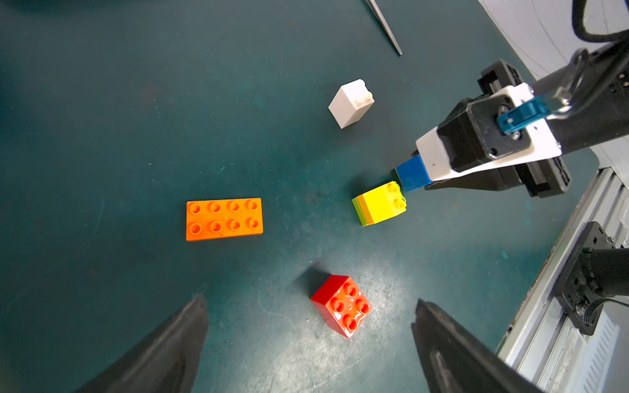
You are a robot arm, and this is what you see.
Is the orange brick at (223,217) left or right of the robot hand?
Left
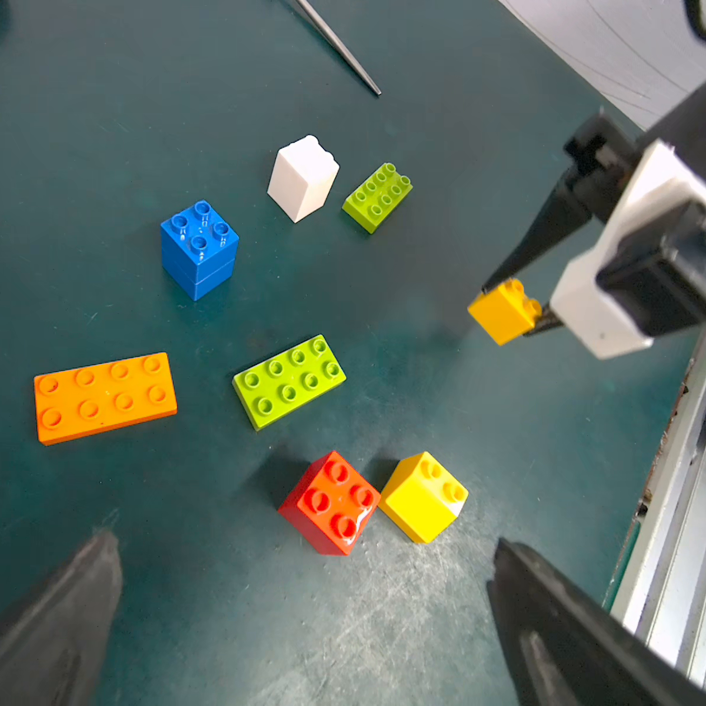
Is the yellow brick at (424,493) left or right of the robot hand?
Right
